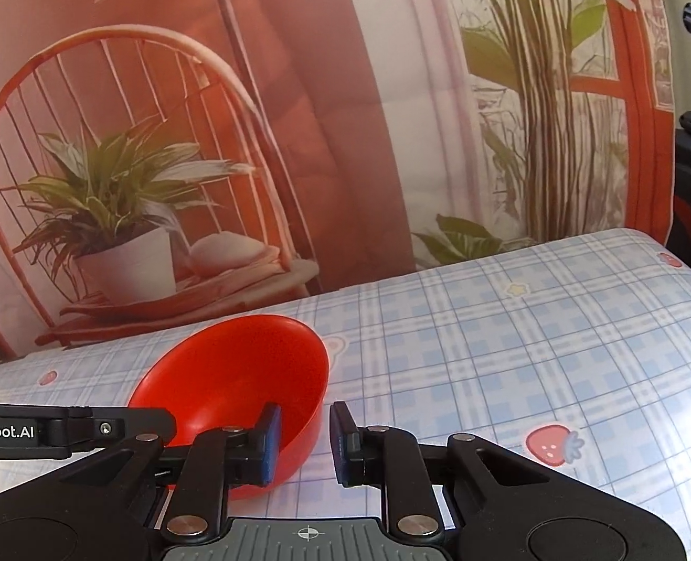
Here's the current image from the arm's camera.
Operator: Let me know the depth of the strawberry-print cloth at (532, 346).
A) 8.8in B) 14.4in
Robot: A) 8.8in
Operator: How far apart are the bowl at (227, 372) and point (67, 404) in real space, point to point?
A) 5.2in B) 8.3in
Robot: B) 8.3in
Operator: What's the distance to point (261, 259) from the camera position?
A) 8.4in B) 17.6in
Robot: B) 17.6in
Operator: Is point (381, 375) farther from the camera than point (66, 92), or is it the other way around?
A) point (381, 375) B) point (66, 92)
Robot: B) point (66, 92)
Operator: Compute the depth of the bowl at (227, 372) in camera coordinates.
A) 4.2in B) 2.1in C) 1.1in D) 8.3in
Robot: D) 8.3in
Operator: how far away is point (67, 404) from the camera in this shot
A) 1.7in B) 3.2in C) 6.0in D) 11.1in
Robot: D) 11.1in
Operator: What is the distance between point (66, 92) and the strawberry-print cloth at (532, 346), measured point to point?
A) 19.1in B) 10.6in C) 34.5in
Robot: A) 19.1in
